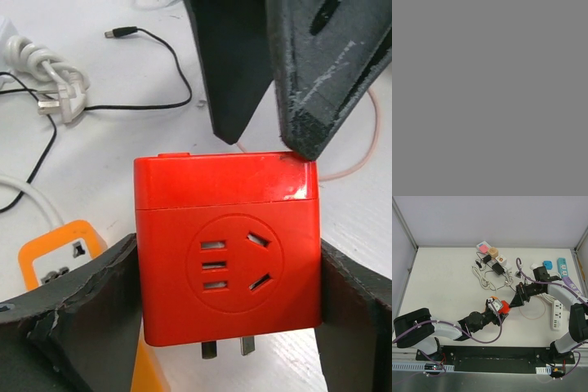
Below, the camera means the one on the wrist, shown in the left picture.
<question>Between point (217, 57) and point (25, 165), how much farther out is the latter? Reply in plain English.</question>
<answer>13.0 centimetres behind.</answer>
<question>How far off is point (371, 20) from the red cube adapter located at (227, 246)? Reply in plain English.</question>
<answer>About 7.9 centimetres, straight-line.</answer>
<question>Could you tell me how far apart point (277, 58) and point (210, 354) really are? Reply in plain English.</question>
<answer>10.3 centimetres</answer>
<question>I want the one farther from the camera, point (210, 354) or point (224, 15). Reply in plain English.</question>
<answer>I'd go with point (224, 15).</answer>
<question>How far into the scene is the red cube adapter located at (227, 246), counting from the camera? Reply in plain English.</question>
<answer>Depth: 11.2 centimetres.</answer>
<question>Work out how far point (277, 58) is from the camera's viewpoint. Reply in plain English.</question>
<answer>10.5 centimetres from the camera.</answer>
